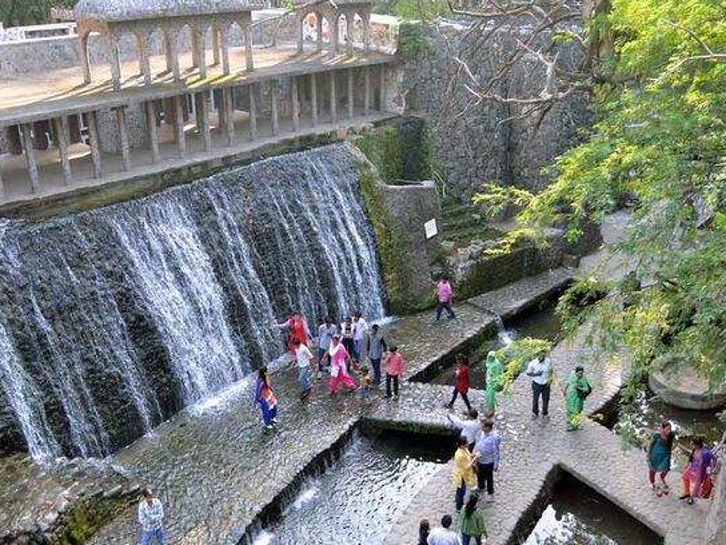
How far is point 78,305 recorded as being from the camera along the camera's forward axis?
13797 millimetres

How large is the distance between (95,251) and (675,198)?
389 inches

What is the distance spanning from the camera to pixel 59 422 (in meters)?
13.1

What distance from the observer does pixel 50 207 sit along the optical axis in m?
15.1

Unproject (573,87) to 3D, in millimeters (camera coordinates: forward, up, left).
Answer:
(10319, 2356, -2678)

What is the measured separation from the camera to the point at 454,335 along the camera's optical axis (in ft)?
55.1

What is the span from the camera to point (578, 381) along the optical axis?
12388mm

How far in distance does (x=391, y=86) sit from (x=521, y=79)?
3.56 metres

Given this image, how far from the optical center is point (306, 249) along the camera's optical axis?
17.6 metres

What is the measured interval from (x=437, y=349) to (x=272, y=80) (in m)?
7.81

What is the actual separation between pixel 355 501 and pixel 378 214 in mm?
8368

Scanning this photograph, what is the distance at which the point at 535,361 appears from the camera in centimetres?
1294

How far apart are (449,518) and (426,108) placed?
15.3 meters

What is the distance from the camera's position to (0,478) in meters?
11.5

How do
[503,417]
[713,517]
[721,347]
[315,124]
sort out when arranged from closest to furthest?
1. [721,347]
2. [713,517]
3. [503,417]
4. [315,124]

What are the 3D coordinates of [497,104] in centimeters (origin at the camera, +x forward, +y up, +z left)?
(2172, 449, -360)

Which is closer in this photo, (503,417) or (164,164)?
(503,417)

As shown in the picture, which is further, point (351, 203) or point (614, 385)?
point (351, 203)

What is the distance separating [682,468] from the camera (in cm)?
1233

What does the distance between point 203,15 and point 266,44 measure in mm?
7831

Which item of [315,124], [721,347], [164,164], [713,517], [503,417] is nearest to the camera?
[721,347]

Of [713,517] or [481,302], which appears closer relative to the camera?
[713,517]

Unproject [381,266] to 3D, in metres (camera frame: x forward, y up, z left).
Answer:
(18.72, 0.14, -0.42)
